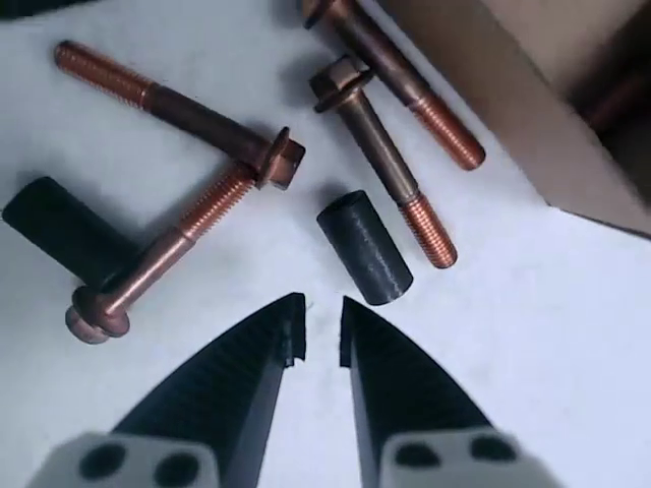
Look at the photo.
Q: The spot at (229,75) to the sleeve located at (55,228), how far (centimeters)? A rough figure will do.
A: 7 cm
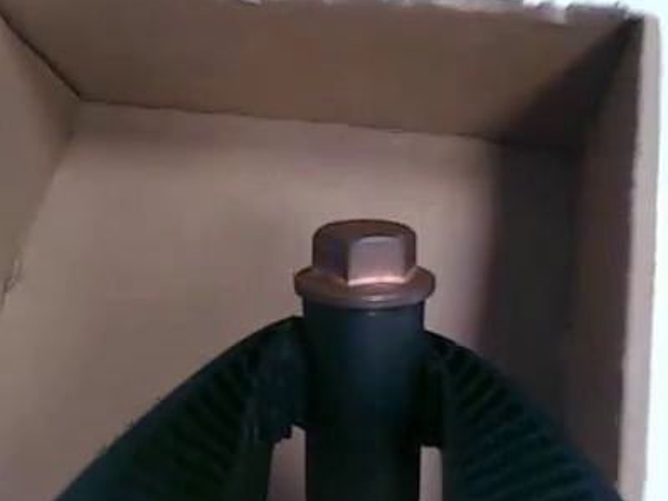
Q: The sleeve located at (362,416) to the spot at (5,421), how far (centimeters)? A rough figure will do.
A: 12 cm
